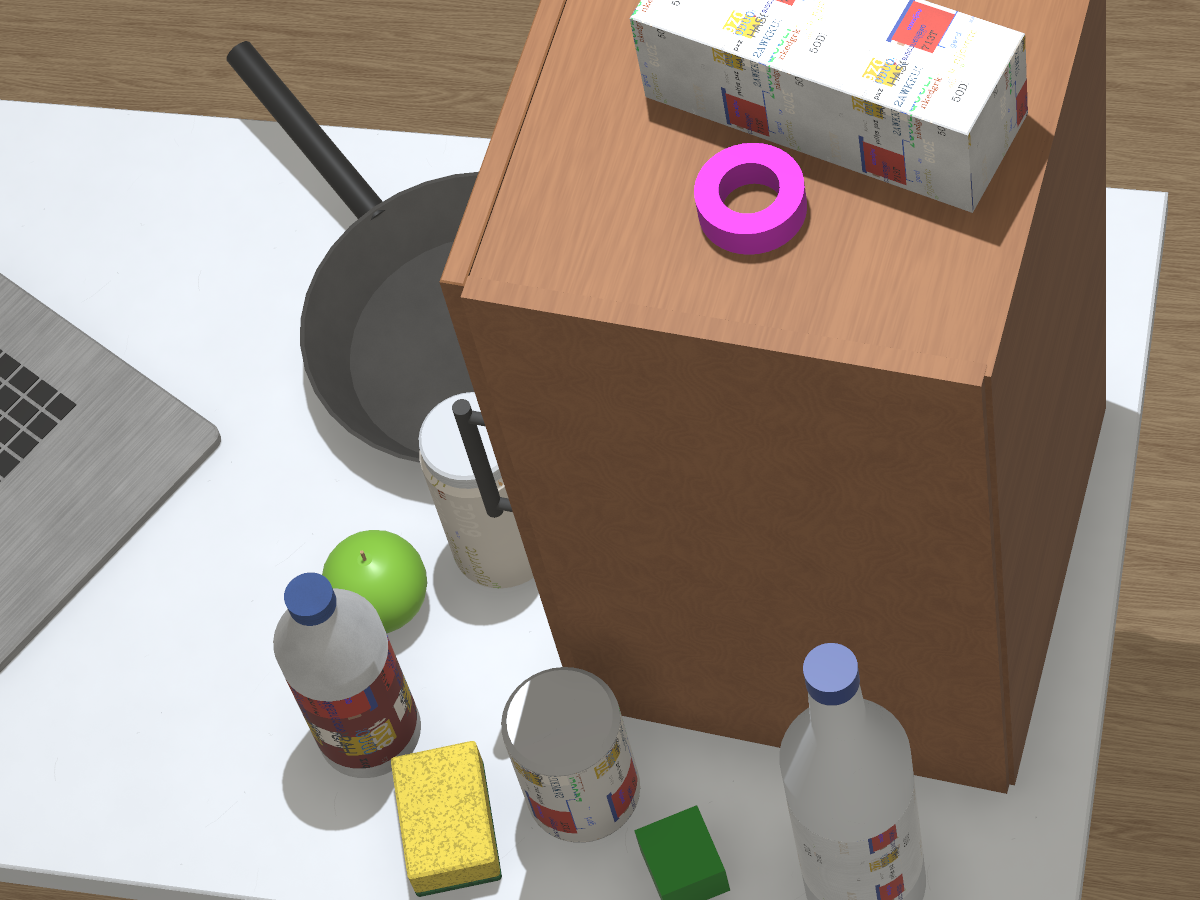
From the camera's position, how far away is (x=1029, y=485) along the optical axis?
73.58 inches

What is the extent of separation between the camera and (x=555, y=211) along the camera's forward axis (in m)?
1.729

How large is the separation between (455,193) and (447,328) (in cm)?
9.8

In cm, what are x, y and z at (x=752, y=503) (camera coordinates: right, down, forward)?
(8.5, 3.0, 181.8)

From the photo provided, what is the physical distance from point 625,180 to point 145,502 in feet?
2.071

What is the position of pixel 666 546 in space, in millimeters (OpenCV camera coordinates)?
(39, 56, 1894)

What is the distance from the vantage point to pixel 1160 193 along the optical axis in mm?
2275

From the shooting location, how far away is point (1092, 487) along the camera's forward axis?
216.5 cm

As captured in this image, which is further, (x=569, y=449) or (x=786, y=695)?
(x=786, y=695)

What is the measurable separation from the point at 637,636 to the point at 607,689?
1.49 inches

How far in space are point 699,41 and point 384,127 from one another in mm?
1680

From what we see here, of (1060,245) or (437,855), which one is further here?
(437,855)

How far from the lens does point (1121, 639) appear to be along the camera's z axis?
2.938 m

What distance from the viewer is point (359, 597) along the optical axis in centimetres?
203.6

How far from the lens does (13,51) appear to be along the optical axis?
3455 millimetres

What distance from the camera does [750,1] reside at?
66.67 inches

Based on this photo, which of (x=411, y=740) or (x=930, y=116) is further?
(x=411, y=740)
